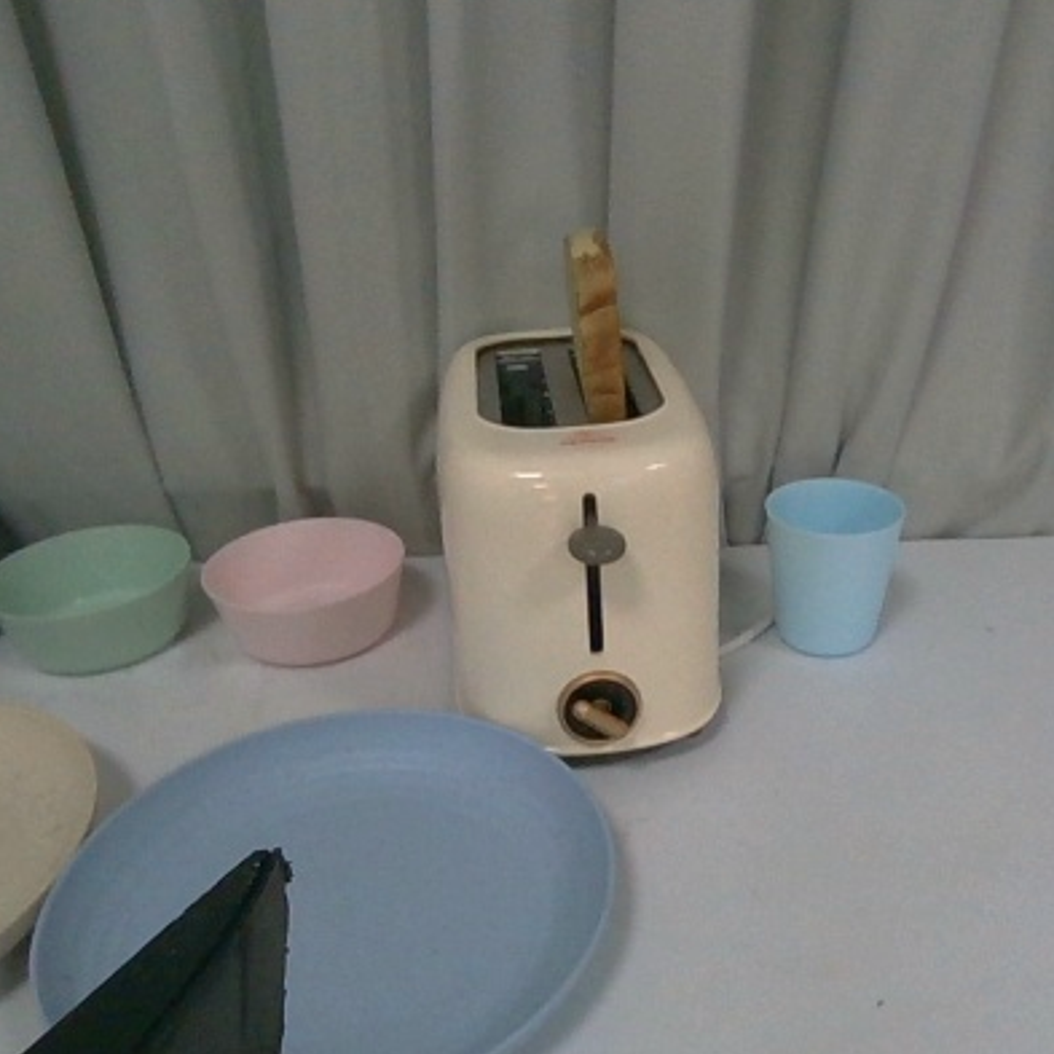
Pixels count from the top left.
To be in the horizontal centre of the wrist-camera image, the pink bowl at (x=256, y=577) would need to be nudged to the right.
For the blue plate at (x=451, y=856) to get to the green bowl at (x=76, y=577), it must be dragged across the image to the left.
For the green bowl at (x=76, y=577) versus the blue plate at (x=451, y=856) in the camera frame, the vertical direction is up.
